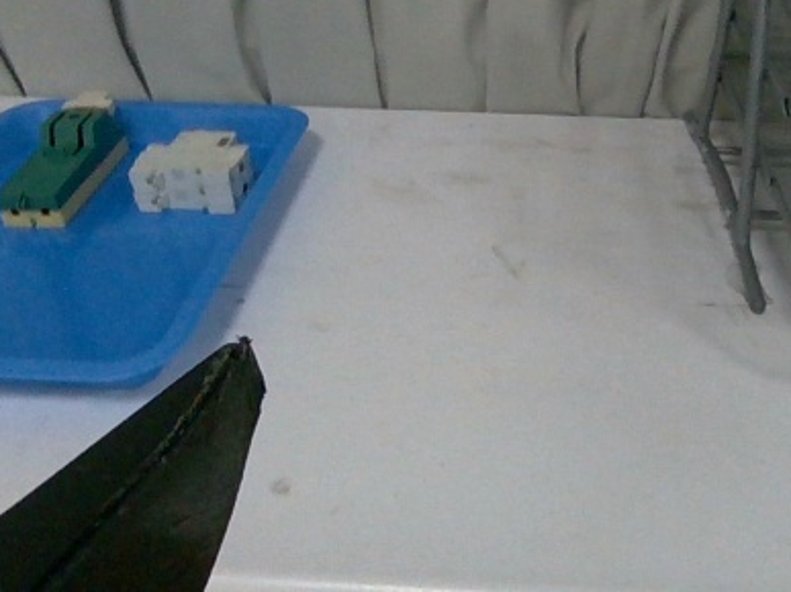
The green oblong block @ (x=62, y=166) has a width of 5.6 centimetres.
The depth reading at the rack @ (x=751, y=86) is 53.7 centimetres.
